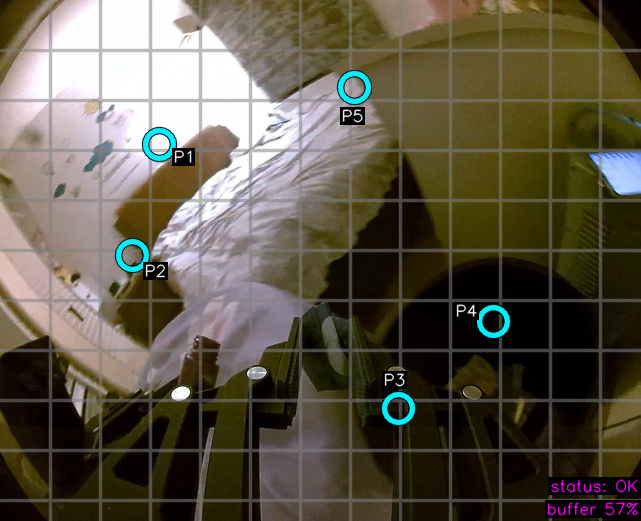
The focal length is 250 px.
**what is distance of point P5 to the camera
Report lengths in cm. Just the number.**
112.9

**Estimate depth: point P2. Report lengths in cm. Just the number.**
186.5

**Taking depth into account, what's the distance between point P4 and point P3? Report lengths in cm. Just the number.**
33.8

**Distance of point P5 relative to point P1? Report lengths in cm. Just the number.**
203.0

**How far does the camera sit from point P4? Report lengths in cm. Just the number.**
30.6

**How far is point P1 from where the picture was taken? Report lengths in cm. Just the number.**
191.5

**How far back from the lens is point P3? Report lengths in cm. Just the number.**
6.7

